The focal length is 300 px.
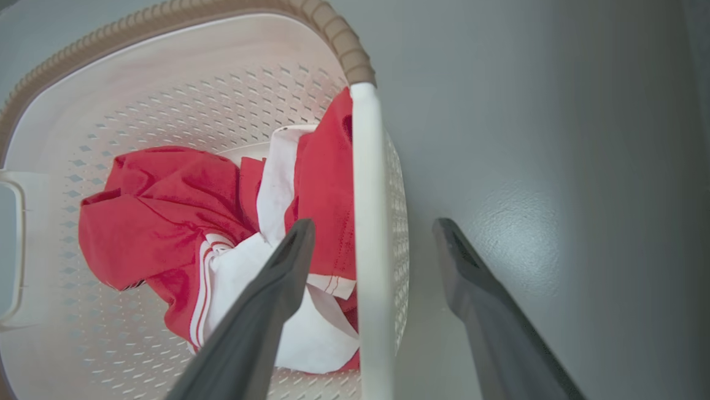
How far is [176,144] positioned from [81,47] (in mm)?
92

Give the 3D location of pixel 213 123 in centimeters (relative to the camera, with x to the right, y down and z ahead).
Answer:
(-11.1, -6.0, 23.8)

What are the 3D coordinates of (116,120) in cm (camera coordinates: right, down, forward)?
(-17.6, -5.9, 22.2)

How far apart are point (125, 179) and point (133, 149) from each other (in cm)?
3.8

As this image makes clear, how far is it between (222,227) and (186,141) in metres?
0.092

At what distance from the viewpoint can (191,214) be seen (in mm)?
204

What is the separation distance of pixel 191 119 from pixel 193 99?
0.077 ft

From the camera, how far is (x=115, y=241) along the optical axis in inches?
8.08

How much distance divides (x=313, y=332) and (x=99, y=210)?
6.61 inches

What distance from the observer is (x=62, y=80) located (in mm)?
185

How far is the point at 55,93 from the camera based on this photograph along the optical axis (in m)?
0.191

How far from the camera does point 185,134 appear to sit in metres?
0.245

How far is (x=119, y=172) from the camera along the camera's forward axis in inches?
8.85

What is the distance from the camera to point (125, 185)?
0.712 feet

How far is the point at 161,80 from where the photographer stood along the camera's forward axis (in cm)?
19.9

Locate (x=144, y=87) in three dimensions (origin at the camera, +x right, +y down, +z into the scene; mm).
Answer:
(-142, -76, 203)

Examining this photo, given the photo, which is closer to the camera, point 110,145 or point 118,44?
point 118,44

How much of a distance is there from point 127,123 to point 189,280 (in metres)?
0.127

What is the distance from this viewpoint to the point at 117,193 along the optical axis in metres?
0.219

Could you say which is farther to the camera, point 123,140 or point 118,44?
point 123,140
